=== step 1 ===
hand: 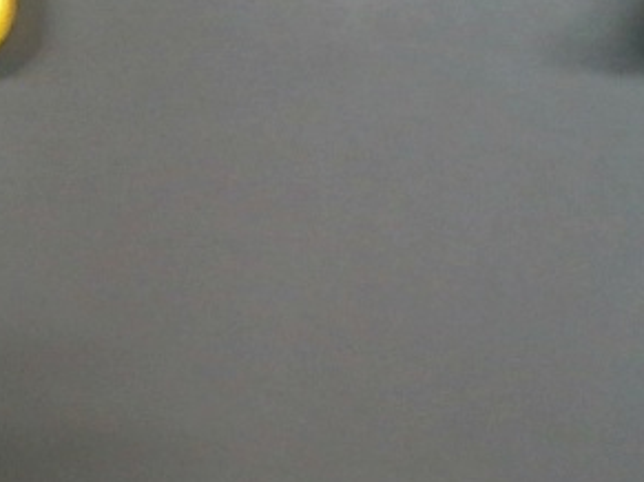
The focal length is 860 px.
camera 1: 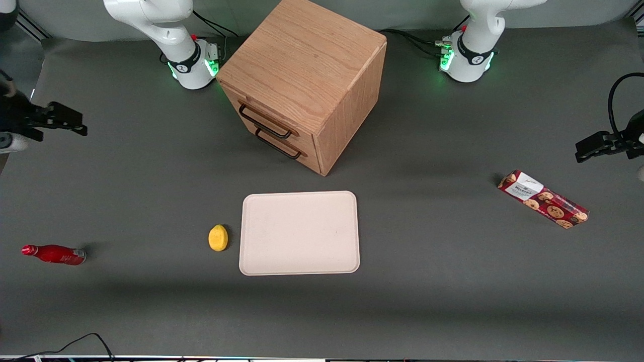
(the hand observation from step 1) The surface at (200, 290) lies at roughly 608 mm from the camera.
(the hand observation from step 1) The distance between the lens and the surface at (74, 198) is 586 mm.
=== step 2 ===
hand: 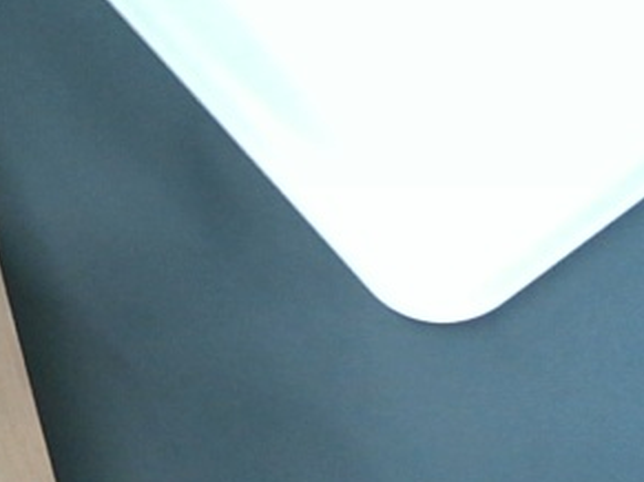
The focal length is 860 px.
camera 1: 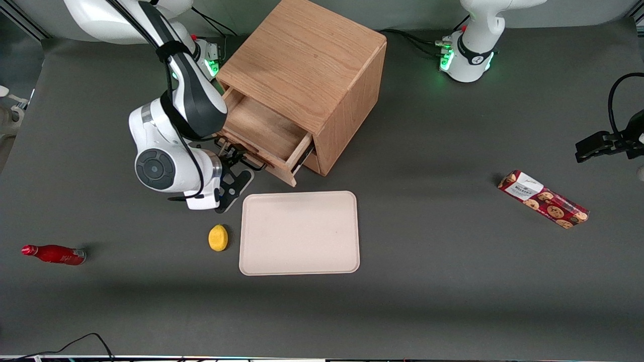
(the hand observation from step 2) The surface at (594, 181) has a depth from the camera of 325 mm.
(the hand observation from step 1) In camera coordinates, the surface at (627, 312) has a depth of 653 mm.
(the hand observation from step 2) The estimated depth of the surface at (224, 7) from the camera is 337 mm.
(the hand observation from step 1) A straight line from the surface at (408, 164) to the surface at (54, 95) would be 247 mm long.
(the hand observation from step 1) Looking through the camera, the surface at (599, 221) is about 639 mm away.
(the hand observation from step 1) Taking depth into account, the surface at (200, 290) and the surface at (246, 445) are 125 mm apart.
